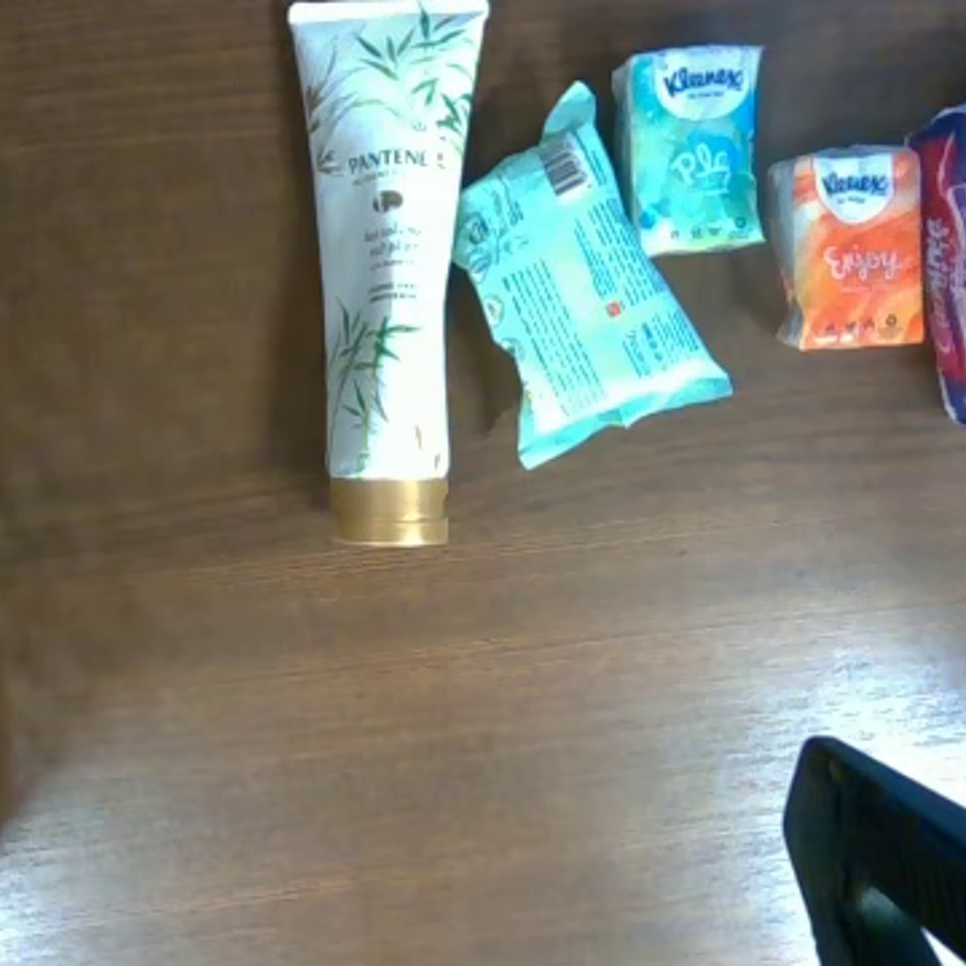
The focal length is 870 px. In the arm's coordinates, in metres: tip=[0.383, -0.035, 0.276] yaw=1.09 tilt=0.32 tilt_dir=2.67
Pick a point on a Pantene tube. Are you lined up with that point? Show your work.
Pantene tube: pixel (390, 52)
Going straight down, the gripper lands at: (364, 492)
Error right in the image ≈ 0.008 m
Error up in the image ≈ 0.166 m
Image right, in the arm's axes = (cos(yaw), sin(yaw)) = (cos(1.09), sin(1.09)) = (0.462, 0.887)
Image up, in the arm's axes = (-sin(yaw), cos(yaw)) = (-0.887, 0.462)
Move = error right × image right + error up × image up = 0.008 × (0.462, 0.887) + 0.166 × (-0.887, 0.462) = (-0.144, 0.084) m
New position = tip + move = (0.383, -0.035) + (-0.144, 0.084) = (0.239, 0.049) m
Distance to move = √((-0.144)² + 0.084²) = 0.167 m
Lined up (within 0.02 m)? 0.167 ≥ 0.02, so no
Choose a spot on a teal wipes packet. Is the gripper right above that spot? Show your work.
Teal wipes packet: pixel (580, 307)
Going straight down, the gripper lands at: (364, 492)
Error right in the image ≈ 0.081 m
Error up in the image ≈ 0.070 m
Image right, in the arm's axes = (cos(yaw), sin(yaw)) = (cos(1.09), sin(1.09)) = (0.462, 0.887)
Image up, in the arm's axes = (-sin(yaw), cos(yaw)) = (-0.887, 0.462)
Move = error right × image right + error up × image up = 0.081 × (0.462, 0.887) + 0.070 × (-0.887, 0.462) = (-0.025, 0.104) m
New position = tip + move = (0.383, -0.035) + (-0.025, 0.104) = (0.358, 0.069) m
Distance to move = √((-0.025)² + 0.104²) = 0.107 m
Lined up (within 0.02 m)? 0.107 ≥ 0.02, so no
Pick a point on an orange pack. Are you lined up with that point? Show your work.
Orange pack: pixel (849, 213)
Going straight down, the gripper lands at: (364, 492)
Error right in the image ≈ 0.186 m
Error up in the image ≈ 0.108 m
Image right, in the arm's axes = (cos(yaw), sin(yaw)) = (cos(1.09), sin(1.09)) = (0.462, 0.887)
Image up, in the arm's axes = (-sin(yaw), cos(yaw)) = (-0.887, 0.462)
Move = error right × image right + error up × image up = 0.186 × (0.462, 0.887) + 0.108 × (-0.887, 0.462) = (-0.010, 0.215) m
New position = tip + move = (0.383, -0.035) + (-0.010, 0.215) = (0.373, 0.180) m
Distance to move = √((-0.010)² + 0.215²) = 0.215 m
Lined up (within 0.02 m)? 0.215 ≥ 0.02, so no
